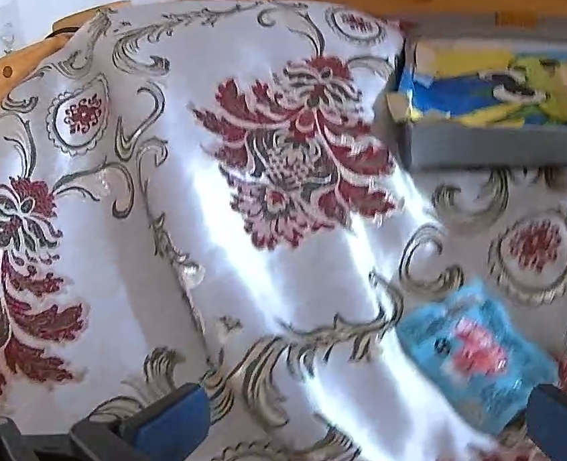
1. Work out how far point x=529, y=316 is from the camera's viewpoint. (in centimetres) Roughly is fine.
27 centimetres
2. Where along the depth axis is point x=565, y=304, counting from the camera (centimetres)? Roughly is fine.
26 centimetres
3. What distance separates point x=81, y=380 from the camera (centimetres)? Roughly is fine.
25 centimetres
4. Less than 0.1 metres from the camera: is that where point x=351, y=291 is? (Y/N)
N
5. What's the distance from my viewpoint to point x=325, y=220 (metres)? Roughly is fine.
0.34 metres
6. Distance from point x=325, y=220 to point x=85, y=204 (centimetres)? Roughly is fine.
17 centimetres
